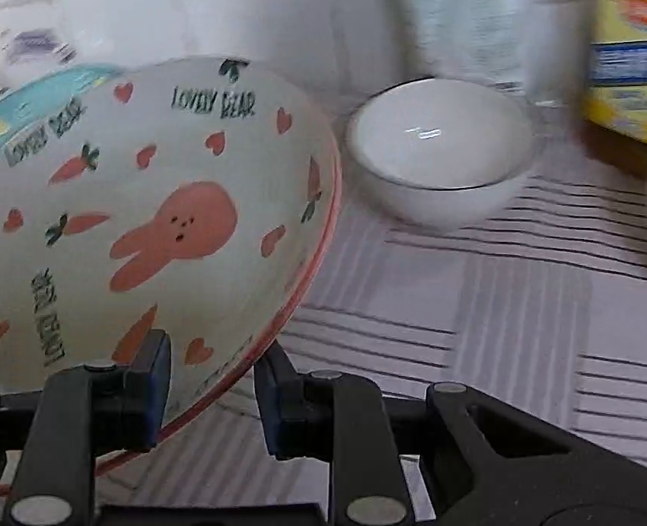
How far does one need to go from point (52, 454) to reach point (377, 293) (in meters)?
0.28

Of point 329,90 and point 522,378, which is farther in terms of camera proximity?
point 329,90

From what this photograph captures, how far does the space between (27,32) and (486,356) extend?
60.2cm

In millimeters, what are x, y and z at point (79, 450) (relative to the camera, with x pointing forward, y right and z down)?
(68, -31, 26)

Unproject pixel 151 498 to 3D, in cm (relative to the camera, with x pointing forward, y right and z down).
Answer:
(27.2, -8.5, 12.6)

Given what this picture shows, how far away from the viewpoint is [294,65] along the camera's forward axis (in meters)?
0.50

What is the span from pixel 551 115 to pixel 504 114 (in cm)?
9.8

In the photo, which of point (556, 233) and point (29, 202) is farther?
point (556, 233)

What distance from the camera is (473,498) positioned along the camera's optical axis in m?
0.06

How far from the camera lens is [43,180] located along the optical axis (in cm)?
23.4

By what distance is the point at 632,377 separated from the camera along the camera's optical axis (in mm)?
273

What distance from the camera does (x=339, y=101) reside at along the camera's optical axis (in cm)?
48.3

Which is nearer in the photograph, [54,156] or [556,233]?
[54,156]

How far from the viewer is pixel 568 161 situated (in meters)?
0.39

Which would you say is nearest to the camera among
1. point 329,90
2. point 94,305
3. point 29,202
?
point 94,305

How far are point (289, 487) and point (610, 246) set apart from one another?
9.46 inches

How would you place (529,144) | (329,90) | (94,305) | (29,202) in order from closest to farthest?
(94,305) → (29,202) → (529,144) → (329,90)

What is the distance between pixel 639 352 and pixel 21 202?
329 millimetres

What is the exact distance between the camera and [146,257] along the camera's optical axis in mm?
210

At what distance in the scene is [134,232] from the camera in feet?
0.72

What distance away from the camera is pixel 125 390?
0.10 metres

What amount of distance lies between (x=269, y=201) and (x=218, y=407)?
5.95 inches

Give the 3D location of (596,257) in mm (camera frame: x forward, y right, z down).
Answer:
(328, 173, 0)
